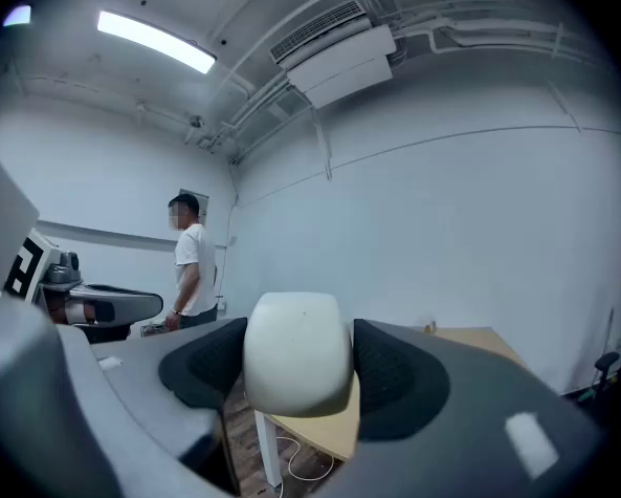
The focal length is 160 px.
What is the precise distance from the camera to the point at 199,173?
177.1 centimetres

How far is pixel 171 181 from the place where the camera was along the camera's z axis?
149.3 cm

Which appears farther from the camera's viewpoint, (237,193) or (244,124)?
(237,193)

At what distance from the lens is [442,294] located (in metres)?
0.821

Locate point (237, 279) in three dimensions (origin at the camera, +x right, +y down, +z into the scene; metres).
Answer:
(-1.000, 0.421, 2.026)

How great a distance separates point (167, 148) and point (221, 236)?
4.733 ft

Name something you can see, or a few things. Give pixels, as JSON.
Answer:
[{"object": "table", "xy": [471, 341]}]

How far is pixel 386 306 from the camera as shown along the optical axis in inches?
39.89

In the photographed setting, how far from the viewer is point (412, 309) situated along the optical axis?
919 mm

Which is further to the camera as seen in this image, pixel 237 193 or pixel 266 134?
pixel 237 193

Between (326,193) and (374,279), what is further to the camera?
(326,193)

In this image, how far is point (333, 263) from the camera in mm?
1271

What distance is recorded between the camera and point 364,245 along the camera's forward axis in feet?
3.746

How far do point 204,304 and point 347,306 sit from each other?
1.019 meters

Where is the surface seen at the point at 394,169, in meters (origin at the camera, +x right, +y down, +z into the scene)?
(0.632, -0.590, 1.039)

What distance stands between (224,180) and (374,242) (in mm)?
2211

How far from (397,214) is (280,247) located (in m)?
1.119

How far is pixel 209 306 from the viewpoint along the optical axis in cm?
93.9
